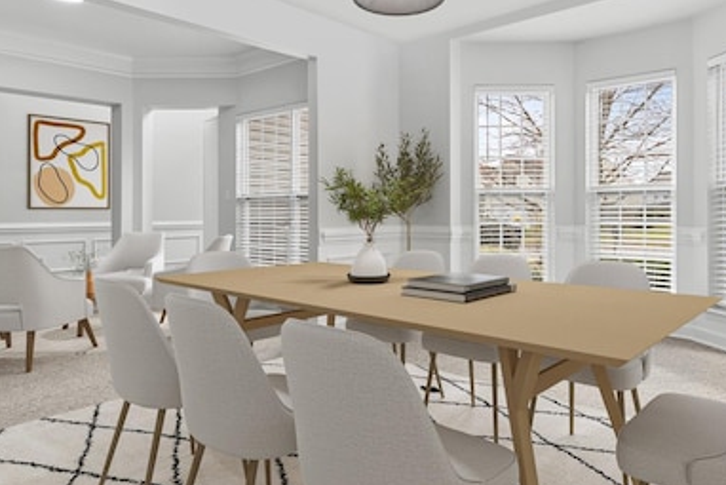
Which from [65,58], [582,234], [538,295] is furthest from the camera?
[65,58]

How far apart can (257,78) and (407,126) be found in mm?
2149

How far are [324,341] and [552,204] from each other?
185 inches

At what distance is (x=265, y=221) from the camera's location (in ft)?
22.7

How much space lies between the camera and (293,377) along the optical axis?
1.34m

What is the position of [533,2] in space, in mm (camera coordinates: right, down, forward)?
(1401, -1971, 4551)

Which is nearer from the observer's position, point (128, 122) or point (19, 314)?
point (19, 314)

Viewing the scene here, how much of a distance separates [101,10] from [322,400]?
524cm

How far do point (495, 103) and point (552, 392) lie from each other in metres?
3.12

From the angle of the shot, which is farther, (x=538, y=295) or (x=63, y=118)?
(x=63, y=118)

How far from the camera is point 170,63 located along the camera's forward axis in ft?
22.8

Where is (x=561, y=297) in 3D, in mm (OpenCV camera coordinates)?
(723, 196, 2082)

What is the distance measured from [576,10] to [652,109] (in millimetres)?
1210

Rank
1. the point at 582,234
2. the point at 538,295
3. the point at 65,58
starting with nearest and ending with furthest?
the point at 538,295
the point at 582,234
the point at 65,58

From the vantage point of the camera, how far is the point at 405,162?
531cm

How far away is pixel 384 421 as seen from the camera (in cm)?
122

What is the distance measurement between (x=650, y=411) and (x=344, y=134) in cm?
390

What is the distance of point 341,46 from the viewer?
5.17 metres

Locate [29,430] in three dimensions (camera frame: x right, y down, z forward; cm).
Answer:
(-164, 92, 301)

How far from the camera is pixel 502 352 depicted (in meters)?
1.57

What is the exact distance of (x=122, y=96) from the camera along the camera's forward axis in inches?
274

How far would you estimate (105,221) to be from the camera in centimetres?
768
